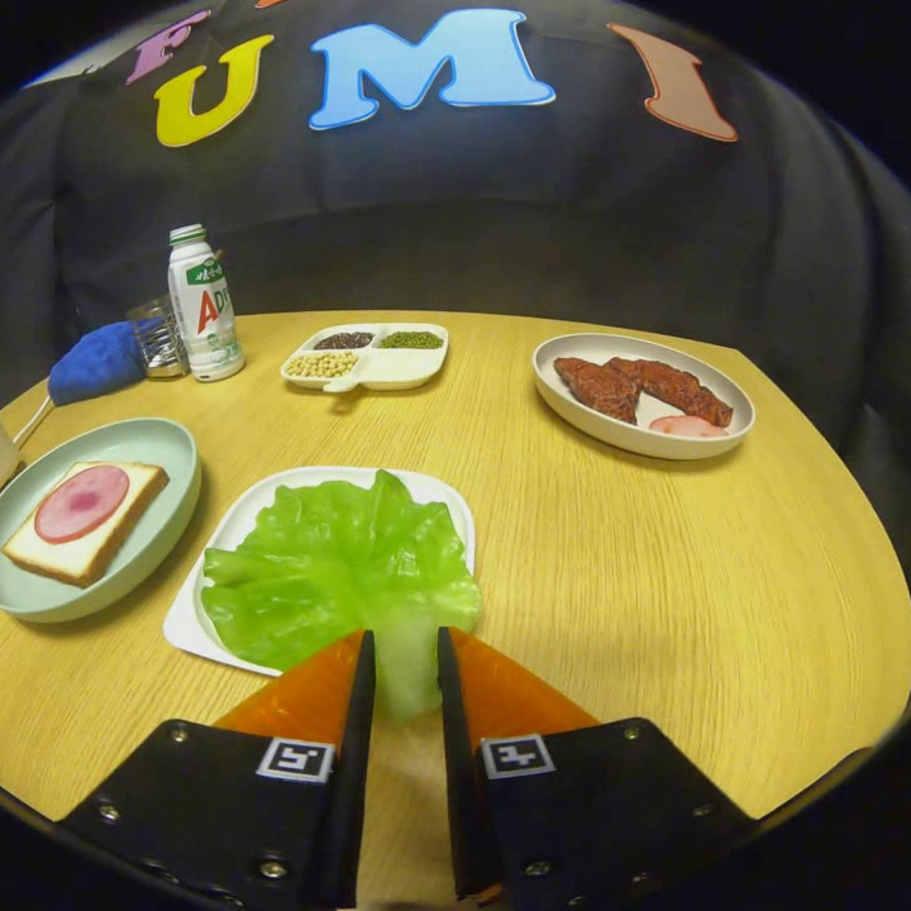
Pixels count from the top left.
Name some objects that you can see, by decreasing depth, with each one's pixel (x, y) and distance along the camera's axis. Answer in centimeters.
- blue cloth: [105, 359], 41.8 cm
- clear glass cup: [153, 323], 40.7 cm
- white divided plate: [595, 347], 38.9 cm
- white divided plate: [378, 370], 38.7 cm
- white bottle: [198, 286], 34.6 cm
- brown meat patty: [682, 390], 30.6 cm
- brown meat patty: [610, 392], 30.3 cm
- pink ham slice: [84, 501], 20.9 cm
- green lettuce leaf: [322, 563], 17.9 cm
- white divided plate: [186, 626], 17.0 cm

